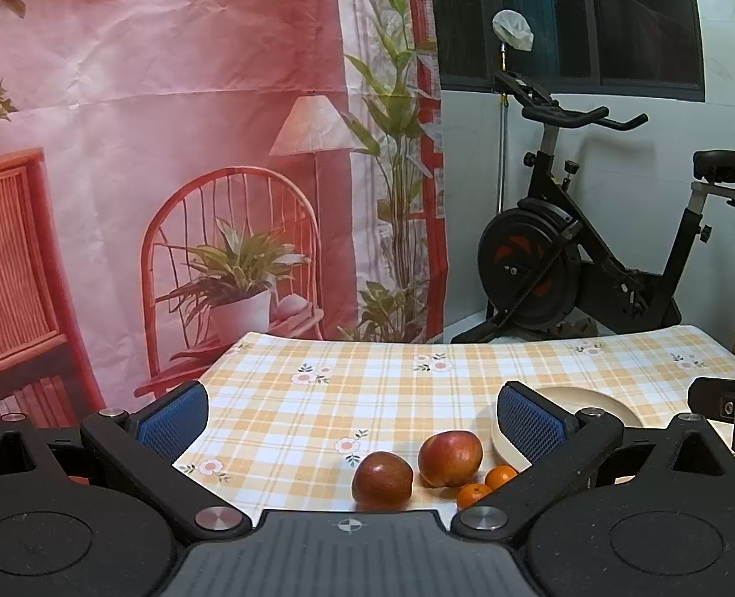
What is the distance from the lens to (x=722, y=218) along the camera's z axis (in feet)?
3.837

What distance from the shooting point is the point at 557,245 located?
1455 millimetres

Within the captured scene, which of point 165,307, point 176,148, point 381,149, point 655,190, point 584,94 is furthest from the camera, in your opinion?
point 584,94

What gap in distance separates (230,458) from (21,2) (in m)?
0.709

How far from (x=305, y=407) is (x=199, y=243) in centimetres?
35.2

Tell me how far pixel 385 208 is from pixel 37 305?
817 millimetres

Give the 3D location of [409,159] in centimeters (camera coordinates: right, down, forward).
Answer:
(11.1, -36.2, 113.4)

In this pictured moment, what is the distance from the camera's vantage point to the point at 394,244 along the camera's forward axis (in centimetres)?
116.3

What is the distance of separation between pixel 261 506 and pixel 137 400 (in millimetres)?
406

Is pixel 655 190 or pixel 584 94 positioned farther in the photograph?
pixel 584 94

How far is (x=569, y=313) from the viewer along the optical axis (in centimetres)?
154.6

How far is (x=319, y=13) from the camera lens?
0.809m

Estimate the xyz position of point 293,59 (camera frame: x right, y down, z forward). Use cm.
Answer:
(-14.4, -47.3, 79.5)

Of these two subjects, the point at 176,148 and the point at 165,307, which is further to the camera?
the point at 165,307

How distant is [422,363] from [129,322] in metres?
0.486

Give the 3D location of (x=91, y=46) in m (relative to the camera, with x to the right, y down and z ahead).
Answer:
(-0.416, -0.377, 0.505)

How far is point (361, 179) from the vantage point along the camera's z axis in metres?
1.022

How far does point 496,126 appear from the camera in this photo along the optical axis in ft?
5.901

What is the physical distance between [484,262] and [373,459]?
1485 millimetres

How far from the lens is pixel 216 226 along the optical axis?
0.762 metres

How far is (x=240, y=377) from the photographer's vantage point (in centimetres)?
68.2

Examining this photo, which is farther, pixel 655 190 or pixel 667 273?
pixel 655 190

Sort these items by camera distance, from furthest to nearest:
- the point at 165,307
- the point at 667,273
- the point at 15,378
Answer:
1. the point at 667,273
2. the point at 165,307
3. the point at 15,378
